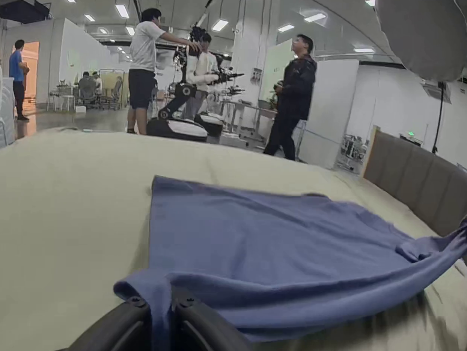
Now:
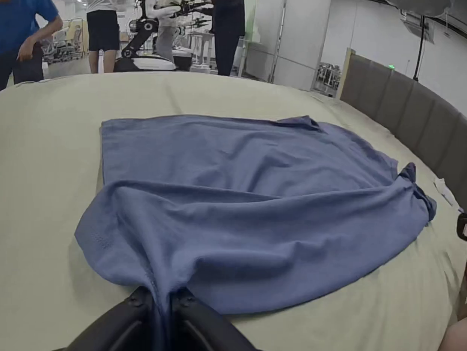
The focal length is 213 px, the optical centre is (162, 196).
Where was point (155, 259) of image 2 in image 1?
hidden
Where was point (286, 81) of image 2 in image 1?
[313, 156]
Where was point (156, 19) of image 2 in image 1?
[195, 85]
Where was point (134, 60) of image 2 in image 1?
[169, 123]
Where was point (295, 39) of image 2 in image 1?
[322, 112]
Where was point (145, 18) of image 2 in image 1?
[184, 83]
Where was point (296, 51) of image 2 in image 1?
[322, 124]
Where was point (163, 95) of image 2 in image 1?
[205, 171]
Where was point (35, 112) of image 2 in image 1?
[80, 165]
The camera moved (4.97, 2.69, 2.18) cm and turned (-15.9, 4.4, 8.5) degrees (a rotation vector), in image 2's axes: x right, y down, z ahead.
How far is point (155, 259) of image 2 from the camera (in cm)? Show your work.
In image 1: hidden, so can't triangulate
Estimated depth ≈ 13.5 cm
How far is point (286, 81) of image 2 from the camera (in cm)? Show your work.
In image 1: (313, 156)
Lens distortion: too large to triangulate
Estimated depth ≈ 263.2 cm
